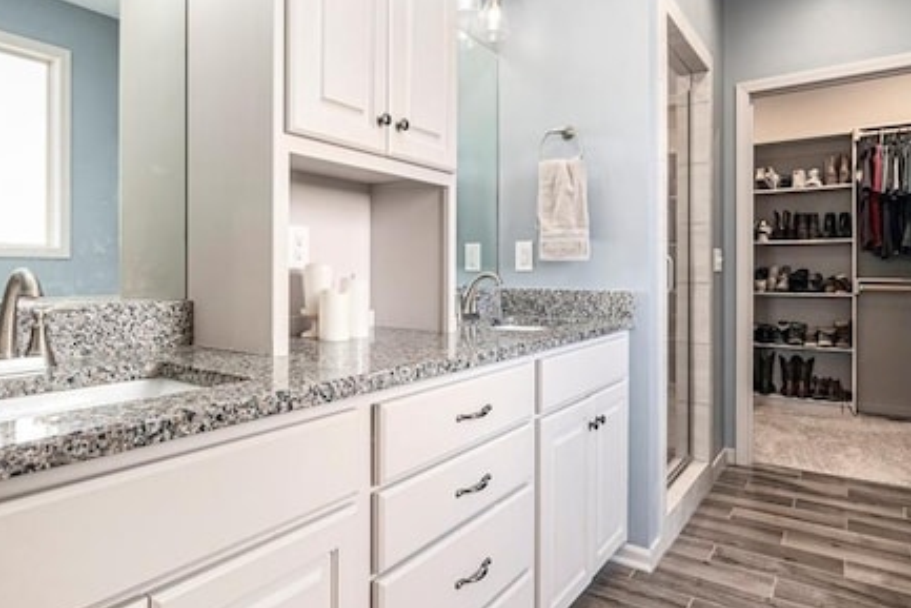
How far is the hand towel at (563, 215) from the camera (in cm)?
229.7
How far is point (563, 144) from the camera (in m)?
2.38
